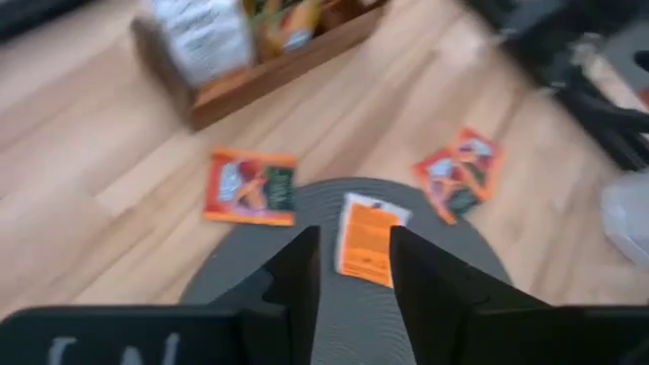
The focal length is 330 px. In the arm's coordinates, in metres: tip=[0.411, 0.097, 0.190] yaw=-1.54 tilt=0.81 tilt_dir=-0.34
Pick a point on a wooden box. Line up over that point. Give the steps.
Wooden box: at (206, 102)
Going straight down, the gripper lands at: (258, 289)
Error right in the image ≈ -0.061 m
Error up in the image ≈ 0.132 m
Image right, in the arm's axes = (cos(yaw), sin(yaw)) = (cos(-1.54), sin(-1.54)) = (0.031, -1.000)
Image up, in the arm's axes = (-sin(yaw), cos(yaw)) = (1.000, 0.031)
Move = error right · image right + error up · image up = -0.061 · (0.031, -1.000) + 0.132 · (1.000, 0.031) = (0.130, 0.065) m
New position = tip + move = (0.411, 0.097) + (0.130, 0.065) = (0.541, 0.162) m
Distance to move = √(0.130² + 0.065²) = 0.145 m
Lined up before moving (within 0.02 m)? 0.145 ≥ 0.02, so no
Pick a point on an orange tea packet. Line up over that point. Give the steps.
Orange tea packet: at (370, 216)
Going straight down, the gripper lands at: (258, 289)
Error right in the image ≈ 0.101 m
Error up in the image ≈ 0.071 m
Image right, in the arm's axes = (cos(yaw), sin(yaw)) = (cos(-1.54), sin(-1.54)) = (0.031, -1.000)
Image up, in the arm's axes = (-sin(yaw), cos(yaw)) = (1.000, 0.031)
Move = error right · image right + error up · image up = 0.101 · (0.031, -1.000) + 0.071 · (1.000, 0.031) = (0.074, -0.099) m
New position = tip + move = (0.411, 0.097) + (0.074, -0.099) = (0.485, -0.002) m
Distance to move = √(0.074² + (-0.099)²) = 0.124 m
Lined up before moving (within 0.02 m)? 0.124 ≥ 0.02, so no
